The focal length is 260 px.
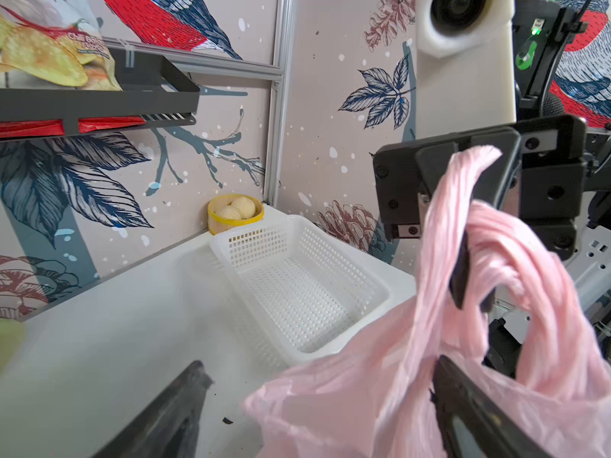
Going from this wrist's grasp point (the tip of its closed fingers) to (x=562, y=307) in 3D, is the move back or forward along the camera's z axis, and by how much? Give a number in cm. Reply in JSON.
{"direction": "back", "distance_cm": 2.1}

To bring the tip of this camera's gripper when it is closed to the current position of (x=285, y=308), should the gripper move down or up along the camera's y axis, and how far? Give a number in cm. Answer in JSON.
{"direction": "down", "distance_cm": 11.7}

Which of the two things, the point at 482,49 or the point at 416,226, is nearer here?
the point at 482,49

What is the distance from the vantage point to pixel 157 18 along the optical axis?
0.521 meters

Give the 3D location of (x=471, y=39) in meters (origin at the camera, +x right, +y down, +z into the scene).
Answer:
(0.071, -0.076, 0.106)

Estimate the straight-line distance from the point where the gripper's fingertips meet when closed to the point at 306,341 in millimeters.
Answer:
452

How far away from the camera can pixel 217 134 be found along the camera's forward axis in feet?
2.501

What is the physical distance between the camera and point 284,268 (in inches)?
26.96

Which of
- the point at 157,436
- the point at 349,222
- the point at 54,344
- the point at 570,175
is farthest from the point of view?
the point at 349,222

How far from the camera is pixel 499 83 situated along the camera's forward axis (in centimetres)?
11.6

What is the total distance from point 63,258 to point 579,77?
1.093 meters

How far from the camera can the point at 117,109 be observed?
1.216ft

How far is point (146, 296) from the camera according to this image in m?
0.557

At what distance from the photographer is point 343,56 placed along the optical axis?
2.325 feet

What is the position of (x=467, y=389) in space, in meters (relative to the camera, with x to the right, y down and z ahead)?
(0.048, 0.045, 0.075)

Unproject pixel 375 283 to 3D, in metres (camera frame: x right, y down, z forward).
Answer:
(0.152, 0.108, 0.549)

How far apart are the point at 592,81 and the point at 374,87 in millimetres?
445

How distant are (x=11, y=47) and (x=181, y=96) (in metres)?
0.190

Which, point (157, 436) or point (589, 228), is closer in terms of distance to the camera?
point (157, 436)

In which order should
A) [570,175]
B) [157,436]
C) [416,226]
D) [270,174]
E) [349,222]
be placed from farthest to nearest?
[270,174], [349,222], [416,226], [570,175], [157,436]

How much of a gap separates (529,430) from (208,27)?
2.595 ft

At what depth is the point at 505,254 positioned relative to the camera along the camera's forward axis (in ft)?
0.263

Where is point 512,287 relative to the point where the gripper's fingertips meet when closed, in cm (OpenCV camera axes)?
(6.2, -3.1, -1.7)

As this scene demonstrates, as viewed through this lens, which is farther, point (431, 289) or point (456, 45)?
point (456, 45)

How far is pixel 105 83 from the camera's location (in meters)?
0.361

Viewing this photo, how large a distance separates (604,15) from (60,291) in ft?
3.819

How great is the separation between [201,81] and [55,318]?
560 mm
